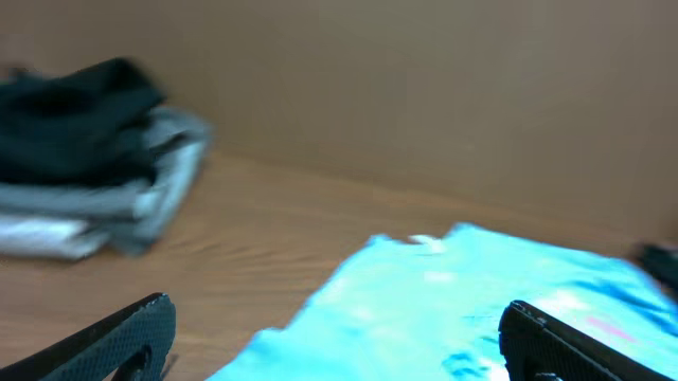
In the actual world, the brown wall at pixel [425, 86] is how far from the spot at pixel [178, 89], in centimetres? 39.6 cm
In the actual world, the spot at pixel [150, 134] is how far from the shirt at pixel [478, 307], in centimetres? 44.0 cm
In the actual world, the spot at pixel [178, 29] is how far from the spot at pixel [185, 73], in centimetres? 6.1 cm
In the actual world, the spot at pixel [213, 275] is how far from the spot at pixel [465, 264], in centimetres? 33.7 cm
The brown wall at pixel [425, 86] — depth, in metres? 0.581 m
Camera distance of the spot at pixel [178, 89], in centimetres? 52.3 cm
